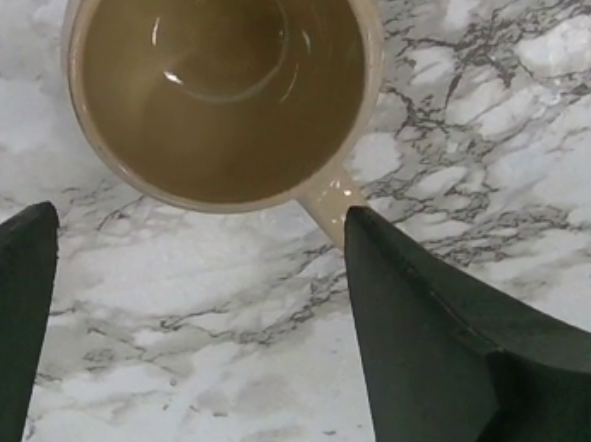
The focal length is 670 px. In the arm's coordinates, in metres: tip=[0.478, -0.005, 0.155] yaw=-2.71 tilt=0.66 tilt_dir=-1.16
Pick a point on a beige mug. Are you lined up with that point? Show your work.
Beige mug: at (220, 52)
Spot straight below the gripper: (207, 127)
Gap right in the image ≈ 0.005 m
Gap up in the image ≈ 0.026 m
Image right, in the arm's axes = (cos(yaw), sin(yaw)) = (cos(-2.71), sin(-2.71)) = (-0.908, -0.418)
Image up, in the arm's axes = (-sin(yaw), cos(yaw)) = (0.418, -0.908)
Move = gap right × image right + gap up × image up = 0.005 × (-0.908, -0.418) + 0.026 × (0.418, -0.908) = (0.006, -0.026) m
New position = tip + move = (0.478, -0.005) + (0.006, -0.026) = (0.484, -0.031) m
Length of the move = √(0.006² + (-0.026)²) = 0.027 m
Lined up (within 0.02 m)? 0.027 ≥ 0.02, so no
